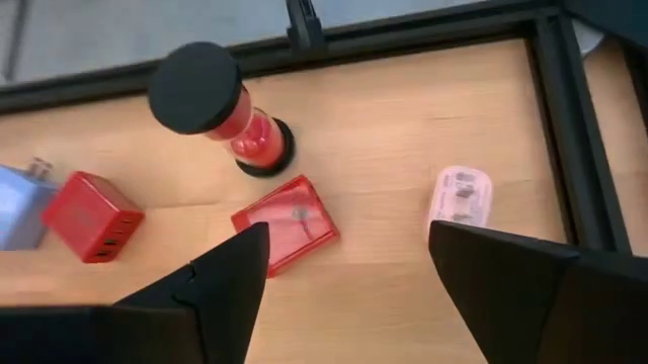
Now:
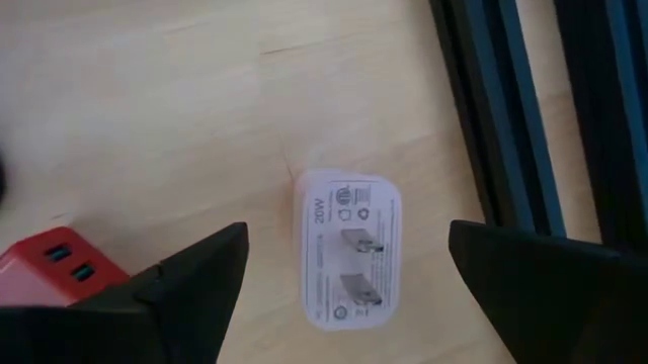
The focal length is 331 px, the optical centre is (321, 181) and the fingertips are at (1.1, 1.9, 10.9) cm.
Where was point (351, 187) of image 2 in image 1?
[465, 173]
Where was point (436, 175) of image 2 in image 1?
[531, 207]
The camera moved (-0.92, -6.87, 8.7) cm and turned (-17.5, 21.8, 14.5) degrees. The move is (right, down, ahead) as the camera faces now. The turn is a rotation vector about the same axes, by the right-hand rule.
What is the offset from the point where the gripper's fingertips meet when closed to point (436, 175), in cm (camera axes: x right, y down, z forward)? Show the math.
In image 1: (531, 207)
Lens distortion: small
Without the rotation = (531, 207) rotated by (17.5, -21.8, -14.5) degrees = (376, 74)
Shift in y = 74 - 175 = -101 px
Pixels from centre = 74 - 181 = -107 px
Depth = (focal length * move down - pixels from centre * move ahead) / shift = (331 * (-6.87) - (-107) * 8.7) / (-101) = (-2273.97 - (-930.9)) / (-101) = -1343.07 / (-101) = 13.3 cm
Right of the camera = (x - centre x) * depth / focal length = (436 - 321) * 13.3 / 331 = 4.6 cm
Down from the camera = (y - centre y) * depth / focal length = (175 - 181) * 13.3 / 331 = -0.2 cm
Offset = (right, down, depth) - fingertips = (4.6, -0.2, 13.3) - (1.1, 1.9, 10.9) = (3.5, -2.1, 2.4) cm
Is that point where the fingertips would close? no
